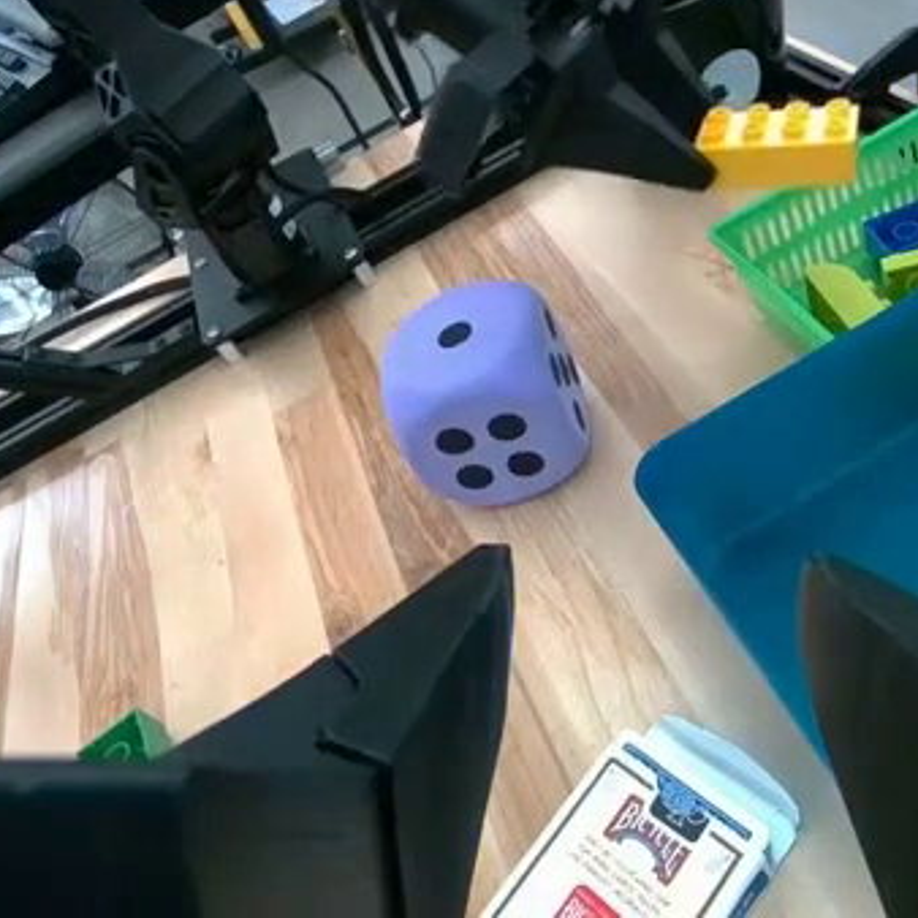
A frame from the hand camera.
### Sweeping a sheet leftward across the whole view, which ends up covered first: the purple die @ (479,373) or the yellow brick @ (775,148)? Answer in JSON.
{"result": "the yellow brick"}

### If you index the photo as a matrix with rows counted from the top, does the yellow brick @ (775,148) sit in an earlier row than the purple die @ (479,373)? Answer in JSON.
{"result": "yes"}

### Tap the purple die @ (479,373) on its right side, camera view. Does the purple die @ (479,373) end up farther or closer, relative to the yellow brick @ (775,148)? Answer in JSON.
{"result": "farther"}

